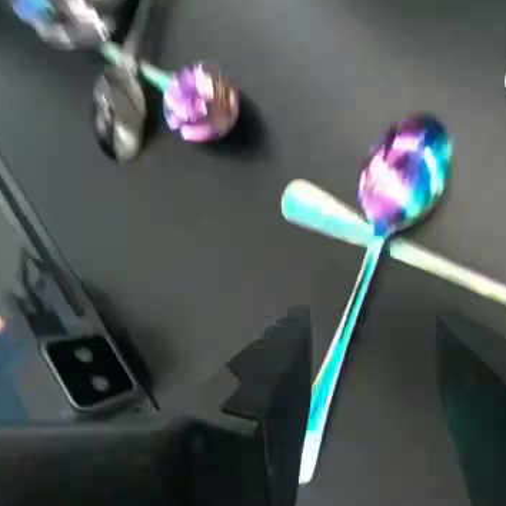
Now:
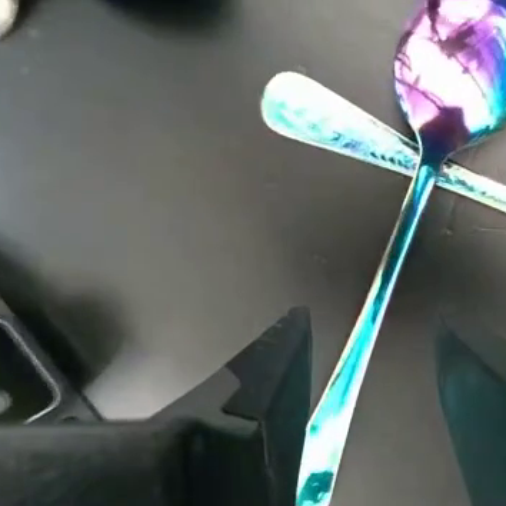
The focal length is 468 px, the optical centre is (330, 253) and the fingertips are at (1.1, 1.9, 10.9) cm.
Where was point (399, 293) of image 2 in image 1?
[361, 321]
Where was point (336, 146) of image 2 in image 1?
[323, 228]
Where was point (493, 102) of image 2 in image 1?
[419, 201]
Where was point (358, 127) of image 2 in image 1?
[337, 216]
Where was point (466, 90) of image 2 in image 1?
[404, 192]
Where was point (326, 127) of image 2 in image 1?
[318, 216]
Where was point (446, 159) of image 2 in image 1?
[389, 236]
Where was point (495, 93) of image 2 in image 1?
[421, 195]
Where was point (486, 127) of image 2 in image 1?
[414, 216]
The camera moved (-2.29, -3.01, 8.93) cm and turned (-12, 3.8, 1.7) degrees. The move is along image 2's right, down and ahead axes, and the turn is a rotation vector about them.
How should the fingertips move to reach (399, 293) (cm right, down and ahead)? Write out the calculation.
Match in image 1: (361, 321)
Lens distortion: small
Without the rotation = (361, 321) rotated by (12, -3.8, -1.7) degrees = (330, 222)
Shift in y = 222 - 293 = -71 px
Pixels from centre = 222 - 253 = -31 px
Depth = (focal length × move down - pixels from centre × move ahead) / shift = (468 × (-3.01) - (-31) × 8.93) / (-71) = (-1408.68 - (-276.83)) / (-71) = -1131.85 / (-71) = 15.9 cm
Right of the camera = (x - centre x) × depth / focal length = (399 - 330) × 15.9 / 468 = 2.3 cm
Down from the camera = (y - centre y) × depth / focal length = (293 - 253) × 15.9 / 468 = 1.4 cm
From the fingertips = (right, down, depth) - fingertips = (2.3, 1.4, 15.9) - (1.1, 1.9, 10.9) = (1.2, -0.5, 5.0) cm
Between the fingers? no
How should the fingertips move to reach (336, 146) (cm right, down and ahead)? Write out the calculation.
Match in image 1: (323, 228)
Lens distortion: small
Without the rotation = (323, 228) rotated by (12, -3.8, -1.7) degrees = (289, 128)
Shift in x = 289 - 336 = -47 px
Pixels from centre = 289 - 330 = -41 px
Depth = (focal length × move right - pixels from centre × move ahead) / shift = (468 × (-2.29) - (-41) × 8.93) / (-47) = (-1071.72 - (-366.13)) / (-47) = -705.59 / (-47) = 15.0 cm
Right of the camera = (x - centre x) × depth / focal length = (336 - 330) × 15.0 / 468 = 0.2 cm
Down from the camera = (y - centre y) × depth / focal length = (146 - 253) × 15.0 / 468 = -3.4 cm
From the fingertips = (right, down, depth) - fingertips = (0.2, -3.4, 15.0) - (1.1, 1.9, 10.9) = (-0.9, -5.3, 4.1) cm
Between the fingers? no
